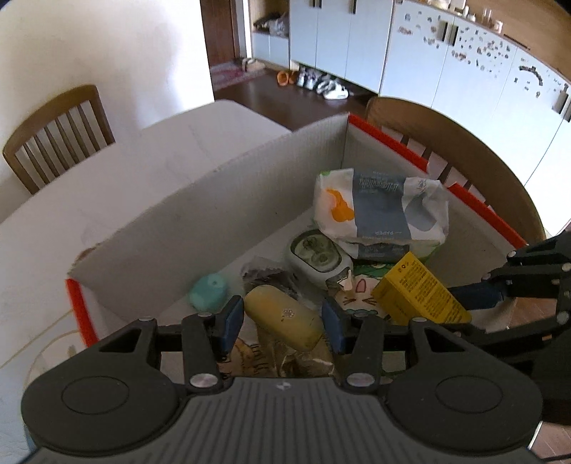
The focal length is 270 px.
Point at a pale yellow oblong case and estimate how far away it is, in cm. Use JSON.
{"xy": [281, 318], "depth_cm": 14.9}
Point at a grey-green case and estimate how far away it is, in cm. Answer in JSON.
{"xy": [318, 253], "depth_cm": 22.5}
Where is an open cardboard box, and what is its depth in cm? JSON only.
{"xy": [199, 214], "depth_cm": 19.7}
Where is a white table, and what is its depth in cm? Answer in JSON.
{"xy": [106, 186], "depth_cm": 33.6}
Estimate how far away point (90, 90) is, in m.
0.657
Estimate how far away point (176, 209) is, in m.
0.178
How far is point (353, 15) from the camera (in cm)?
135.5
